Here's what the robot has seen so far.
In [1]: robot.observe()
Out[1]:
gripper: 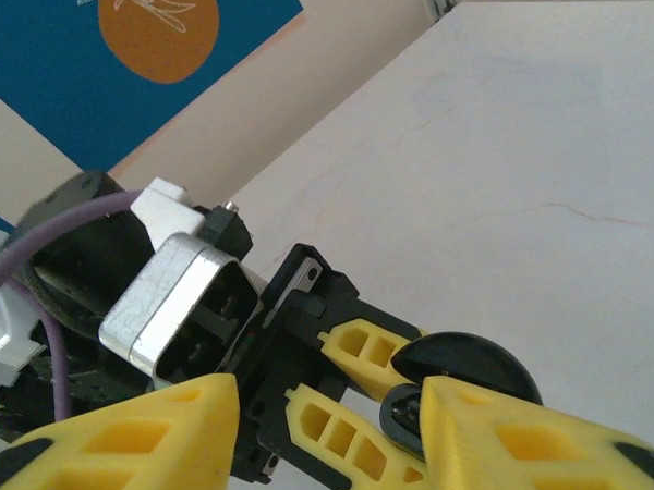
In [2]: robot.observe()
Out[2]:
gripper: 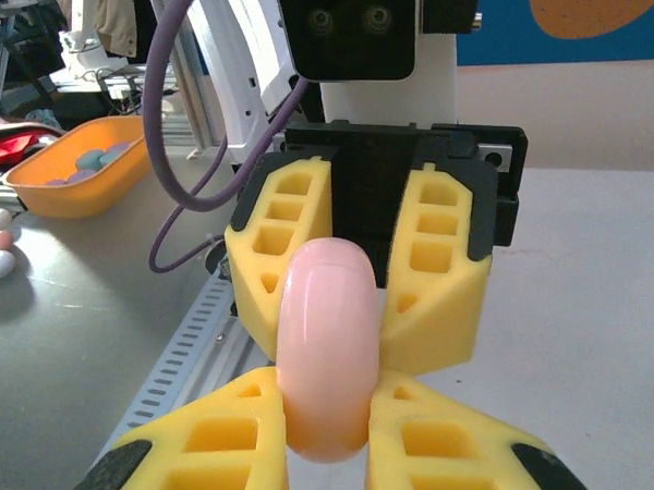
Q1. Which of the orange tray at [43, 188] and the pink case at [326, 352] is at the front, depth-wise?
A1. The pink case.

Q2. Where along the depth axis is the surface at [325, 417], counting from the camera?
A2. ~75 mm.

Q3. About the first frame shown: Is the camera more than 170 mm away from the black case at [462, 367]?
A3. No.

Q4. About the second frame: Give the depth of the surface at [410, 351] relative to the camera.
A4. ~103 mm.

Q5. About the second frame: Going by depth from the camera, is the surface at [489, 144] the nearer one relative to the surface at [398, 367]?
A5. No.

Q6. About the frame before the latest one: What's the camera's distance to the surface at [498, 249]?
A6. ~369 mm.

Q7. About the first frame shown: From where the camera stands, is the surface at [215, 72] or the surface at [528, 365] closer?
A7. The surface at [528, 365].

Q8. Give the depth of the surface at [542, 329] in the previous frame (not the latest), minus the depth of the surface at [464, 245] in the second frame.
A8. 197 mm.

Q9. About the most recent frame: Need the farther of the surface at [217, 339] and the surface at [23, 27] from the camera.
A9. The surface at [23, 27].

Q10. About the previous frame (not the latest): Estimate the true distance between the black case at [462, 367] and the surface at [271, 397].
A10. ~73 mm.

